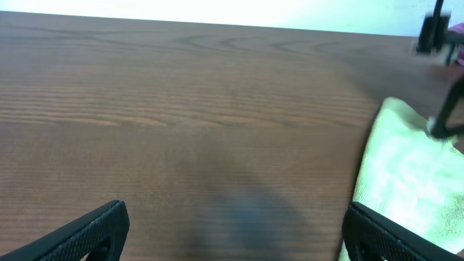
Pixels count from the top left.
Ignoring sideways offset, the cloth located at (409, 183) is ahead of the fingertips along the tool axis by 15.7 cm.
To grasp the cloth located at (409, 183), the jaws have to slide right.
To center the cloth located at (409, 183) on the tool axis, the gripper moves 21.6 cm right and 11.1 cm down.
